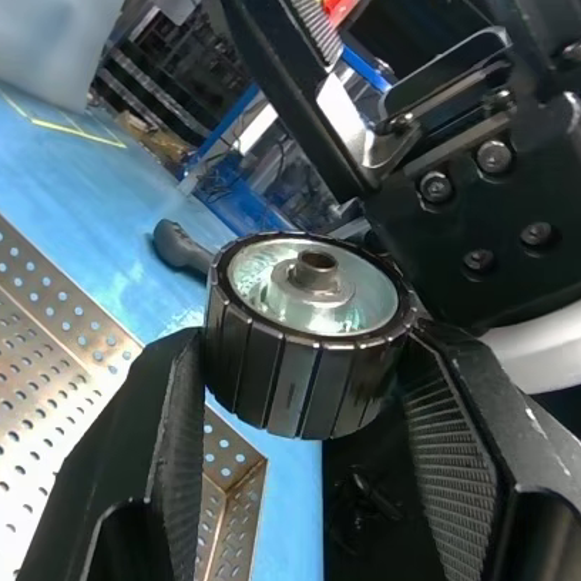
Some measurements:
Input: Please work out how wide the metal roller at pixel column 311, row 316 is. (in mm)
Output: Around 32 mm.
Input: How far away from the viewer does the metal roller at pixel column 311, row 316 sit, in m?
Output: Around 0.088 m.
